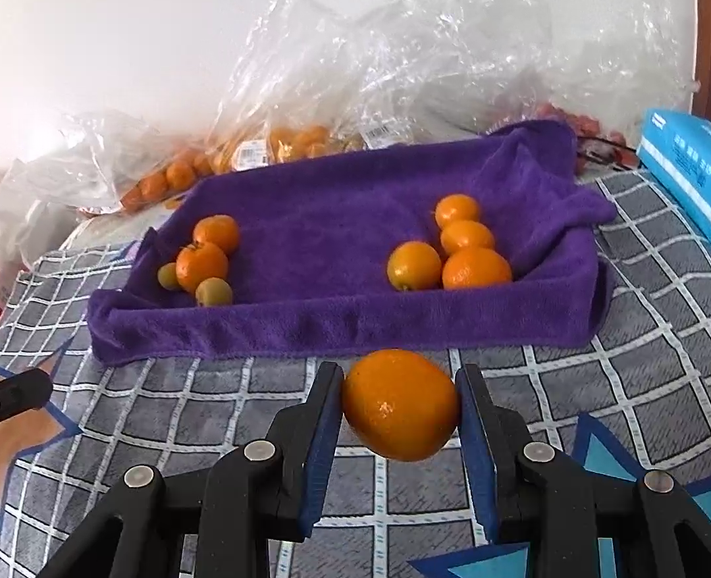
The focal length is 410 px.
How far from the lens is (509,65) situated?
0.308 m

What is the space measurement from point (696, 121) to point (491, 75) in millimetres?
204

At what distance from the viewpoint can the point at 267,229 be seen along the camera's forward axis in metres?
0.359

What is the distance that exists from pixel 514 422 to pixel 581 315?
5.56 inches

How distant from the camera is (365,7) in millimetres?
413

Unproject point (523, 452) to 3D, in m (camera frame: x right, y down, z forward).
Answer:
(0.034, 0.034, 0.074)

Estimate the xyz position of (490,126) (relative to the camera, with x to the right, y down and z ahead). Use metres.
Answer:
(0.135, -0.166, 0.373)

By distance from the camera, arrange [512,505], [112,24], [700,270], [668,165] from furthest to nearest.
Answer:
1. [112,24]
2. [668,165]
3. [700,270]
4. [512,505]

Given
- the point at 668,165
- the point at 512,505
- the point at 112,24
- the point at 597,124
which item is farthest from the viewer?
the point at 112,24

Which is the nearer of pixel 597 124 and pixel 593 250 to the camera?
pixel 593 250

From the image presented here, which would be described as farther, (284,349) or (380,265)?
(380,265)

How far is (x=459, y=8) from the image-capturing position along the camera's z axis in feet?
0.808

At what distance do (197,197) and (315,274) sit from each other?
0.572 ft

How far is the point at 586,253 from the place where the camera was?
20.8 centimetres

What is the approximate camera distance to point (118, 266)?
38.0 cm

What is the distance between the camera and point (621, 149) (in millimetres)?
338

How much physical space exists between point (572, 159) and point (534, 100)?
7.1 cm

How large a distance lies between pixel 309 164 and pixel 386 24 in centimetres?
19.6

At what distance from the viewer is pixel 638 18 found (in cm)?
29.9

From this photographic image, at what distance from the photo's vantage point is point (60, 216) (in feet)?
1.808

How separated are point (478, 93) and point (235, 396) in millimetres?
337

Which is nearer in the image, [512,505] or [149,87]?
[512,505]

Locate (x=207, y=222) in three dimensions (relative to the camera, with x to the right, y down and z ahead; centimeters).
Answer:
(-12.5, -5.5, 32.2)
